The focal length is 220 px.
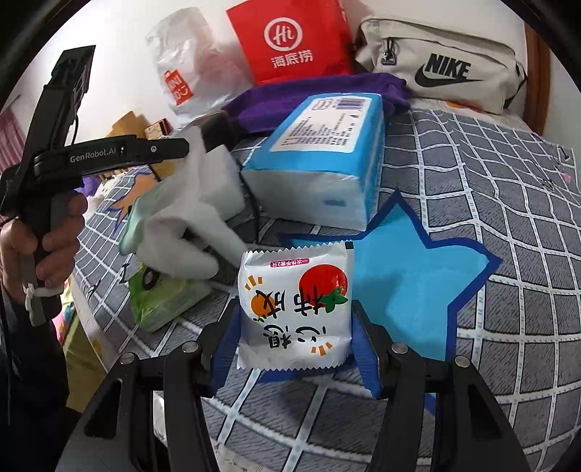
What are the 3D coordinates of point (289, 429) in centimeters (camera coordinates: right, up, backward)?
(-0.3, -9.7, -9.0)

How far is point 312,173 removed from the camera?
0.438 ft

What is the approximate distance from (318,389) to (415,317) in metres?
0.067

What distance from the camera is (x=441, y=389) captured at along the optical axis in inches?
2.23

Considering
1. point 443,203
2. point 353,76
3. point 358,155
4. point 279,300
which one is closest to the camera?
point 279,300

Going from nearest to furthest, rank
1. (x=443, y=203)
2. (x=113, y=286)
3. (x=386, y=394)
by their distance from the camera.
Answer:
(x=386, y=394) → (x=443, y=203) → (x=113, y=286)

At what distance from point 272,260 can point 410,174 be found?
16.3cm

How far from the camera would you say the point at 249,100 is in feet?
1.393

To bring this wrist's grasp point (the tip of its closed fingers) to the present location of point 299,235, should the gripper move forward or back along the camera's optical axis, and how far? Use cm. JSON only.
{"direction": "forward", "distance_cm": 4.5}

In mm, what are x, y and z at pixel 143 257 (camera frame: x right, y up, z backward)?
(-106, -7, -130)

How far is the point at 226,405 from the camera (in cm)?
10.7

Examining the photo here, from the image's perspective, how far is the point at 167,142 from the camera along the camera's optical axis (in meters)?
0.146

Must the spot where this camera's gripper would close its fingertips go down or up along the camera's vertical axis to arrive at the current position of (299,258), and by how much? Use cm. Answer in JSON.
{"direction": "up", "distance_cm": 3.1}

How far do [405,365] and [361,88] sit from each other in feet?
1.484

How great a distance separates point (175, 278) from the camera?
149 millimetres

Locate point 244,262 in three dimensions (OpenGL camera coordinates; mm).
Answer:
(-25, -7, -106)

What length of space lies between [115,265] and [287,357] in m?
0.264

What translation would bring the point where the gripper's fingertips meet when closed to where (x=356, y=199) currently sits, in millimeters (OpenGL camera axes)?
(38, 67, -8)

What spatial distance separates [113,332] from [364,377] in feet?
0.755

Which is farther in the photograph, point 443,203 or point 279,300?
point 443,203

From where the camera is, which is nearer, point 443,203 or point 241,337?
point 241,337

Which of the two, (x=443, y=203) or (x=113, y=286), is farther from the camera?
(x=113, y=286)

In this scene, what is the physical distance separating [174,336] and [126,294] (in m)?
0.098

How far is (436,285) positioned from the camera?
11.5 cm

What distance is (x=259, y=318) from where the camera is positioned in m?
0.102

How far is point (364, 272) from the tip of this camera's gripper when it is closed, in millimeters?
49

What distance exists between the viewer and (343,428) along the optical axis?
0.275ft
